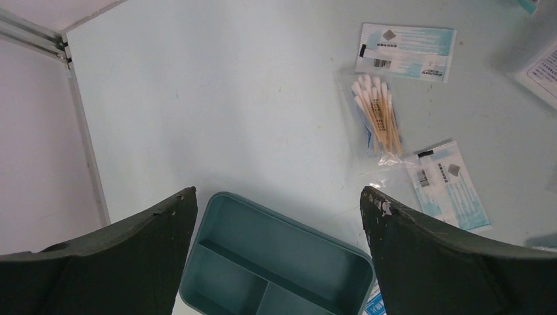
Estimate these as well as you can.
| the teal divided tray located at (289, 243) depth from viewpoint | 35.5 cm. |
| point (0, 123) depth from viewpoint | 37.8 cm. |
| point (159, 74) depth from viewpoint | 41.4 cm. |
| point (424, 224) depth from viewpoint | 9.2 cm. |
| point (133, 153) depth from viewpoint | 42.1 cm. |
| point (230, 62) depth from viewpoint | 38.6 cm. |
